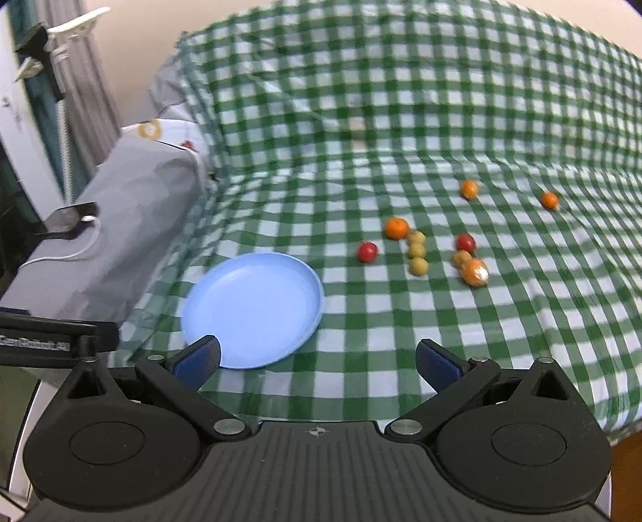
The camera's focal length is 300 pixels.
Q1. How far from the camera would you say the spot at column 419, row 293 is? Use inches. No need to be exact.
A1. ~16 in

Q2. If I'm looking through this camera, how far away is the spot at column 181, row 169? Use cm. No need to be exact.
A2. ~56 cm

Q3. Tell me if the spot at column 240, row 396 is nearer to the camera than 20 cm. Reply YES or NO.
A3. NO

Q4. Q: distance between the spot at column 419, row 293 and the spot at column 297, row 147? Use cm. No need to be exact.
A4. ~48 cm

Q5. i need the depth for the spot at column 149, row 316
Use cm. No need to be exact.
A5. ~39 cm

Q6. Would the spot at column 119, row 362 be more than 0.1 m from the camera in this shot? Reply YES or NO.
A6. YES

